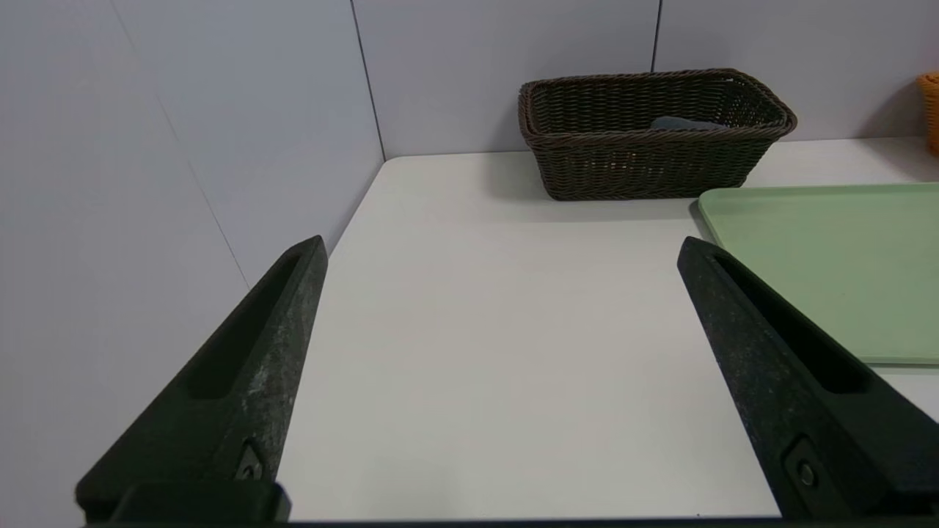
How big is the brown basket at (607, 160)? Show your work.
True span ≈ 27.9 cm
Edge pixels: (526, 142), (794, 128)
Apparent span = √((794 - 526)² + (142 - 128)²) = 268 px
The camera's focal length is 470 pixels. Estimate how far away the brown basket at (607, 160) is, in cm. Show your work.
Depth = focal length × true span / apparent span = 470 × 27.9 / 268 = 48.9 cm
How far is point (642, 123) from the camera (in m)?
0.674
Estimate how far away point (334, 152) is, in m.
0.589
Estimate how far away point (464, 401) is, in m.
0.369
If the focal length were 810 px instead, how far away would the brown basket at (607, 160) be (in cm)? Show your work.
Depth = focal length × true span / apparent span = 810 × 27.9 / 268 = 84.3 cm
